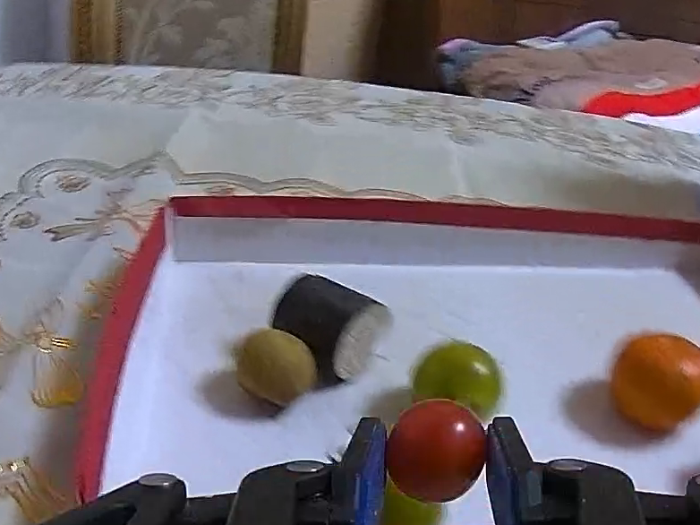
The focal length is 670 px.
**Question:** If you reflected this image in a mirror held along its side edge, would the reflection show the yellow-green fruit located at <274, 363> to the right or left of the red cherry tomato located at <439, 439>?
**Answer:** right

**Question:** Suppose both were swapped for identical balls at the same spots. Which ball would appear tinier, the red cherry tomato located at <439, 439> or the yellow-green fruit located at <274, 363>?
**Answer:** the yellow-green fruit

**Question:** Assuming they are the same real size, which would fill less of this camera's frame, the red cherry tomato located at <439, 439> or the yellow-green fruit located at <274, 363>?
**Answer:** the yellow-green fruit

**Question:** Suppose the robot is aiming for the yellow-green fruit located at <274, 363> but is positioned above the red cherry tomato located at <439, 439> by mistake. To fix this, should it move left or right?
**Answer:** left

